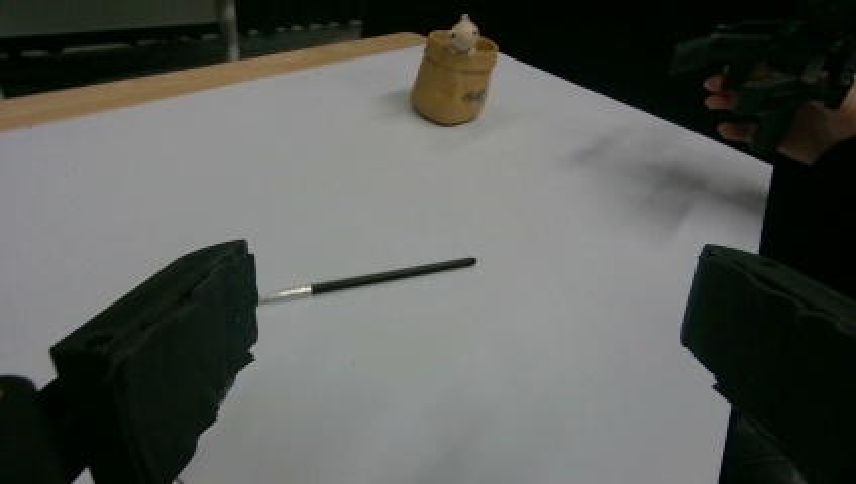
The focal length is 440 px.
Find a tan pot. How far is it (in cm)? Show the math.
Pixel: (453, 77)
Opposite edges: (441, 124), (459, 53)
Apparent size = √((459 − 441)² + (124 − 53)²) = 73 px
Real size ≈ 7.1 cm
Depth = focal length × real size ÷ apparent size = 440 × 7.1 ÷ 73 = 42.8 cm
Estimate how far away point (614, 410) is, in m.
0.239
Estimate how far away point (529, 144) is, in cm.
47.7
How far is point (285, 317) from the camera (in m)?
0.244
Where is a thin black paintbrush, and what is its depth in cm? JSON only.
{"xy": [301, 291], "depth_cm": 26.1}
